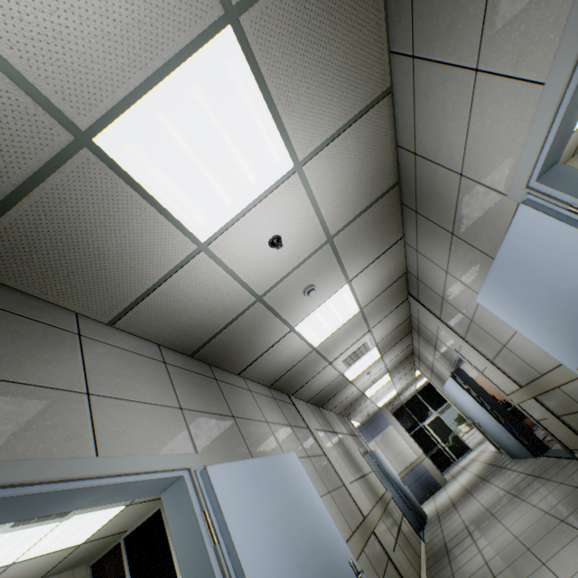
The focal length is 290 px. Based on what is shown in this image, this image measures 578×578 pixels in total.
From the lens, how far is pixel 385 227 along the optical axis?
3.57 metres

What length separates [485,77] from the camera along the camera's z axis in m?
1.70

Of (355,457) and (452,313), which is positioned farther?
(355,457)

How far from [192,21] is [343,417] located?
9.82 meters

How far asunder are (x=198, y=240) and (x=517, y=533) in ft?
17.5

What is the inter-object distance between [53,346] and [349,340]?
4.47 metres

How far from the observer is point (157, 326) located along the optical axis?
2.61 m

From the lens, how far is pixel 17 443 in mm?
1232

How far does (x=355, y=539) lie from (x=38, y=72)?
15.5 ft

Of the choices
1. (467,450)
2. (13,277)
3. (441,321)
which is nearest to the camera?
(13,277)

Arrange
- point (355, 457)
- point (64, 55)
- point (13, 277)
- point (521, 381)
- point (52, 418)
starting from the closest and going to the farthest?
point (64, 55)
point (52, 418)
point (13, 277)
point (521, 381)
point (355, 457)

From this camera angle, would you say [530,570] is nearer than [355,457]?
Yes

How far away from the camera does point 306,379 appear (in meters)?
5.48

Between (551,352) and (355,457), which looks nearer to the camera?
(551,352)

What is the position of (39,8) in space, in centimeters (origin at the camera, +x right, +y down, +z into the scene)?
(-101, -114, 117)

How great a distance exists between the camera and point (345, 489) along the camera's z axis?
4.44 metres

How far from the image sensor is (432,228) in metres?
3.30

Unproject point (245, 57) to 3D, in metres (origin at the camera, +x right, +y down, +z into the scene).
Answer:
(-0.25, -1.34, 1.67)

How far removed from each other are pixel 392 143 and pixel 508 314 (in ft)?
6.57

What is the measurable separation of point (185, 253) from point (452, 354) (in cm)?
561

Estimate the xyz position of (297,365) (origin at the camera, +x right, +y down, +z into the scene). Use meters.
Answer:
(0.14, 1.27, 4.83)

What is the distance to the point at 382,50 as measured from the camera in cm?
207

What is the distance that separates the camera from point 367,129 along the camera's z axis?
245cm
